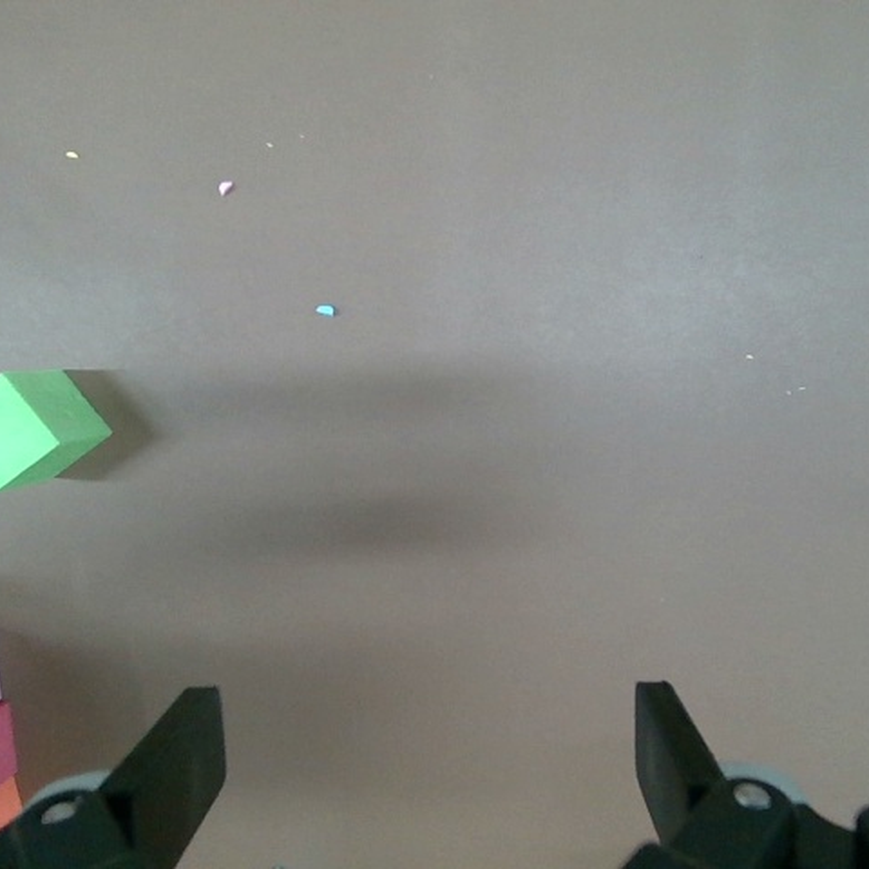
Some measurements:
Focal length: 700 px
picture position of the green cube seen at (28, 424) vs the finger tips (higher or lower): Higher.
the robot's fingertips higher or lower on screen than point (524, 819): Higher.
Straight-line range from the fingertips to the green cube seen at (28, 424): 404 millimetres.
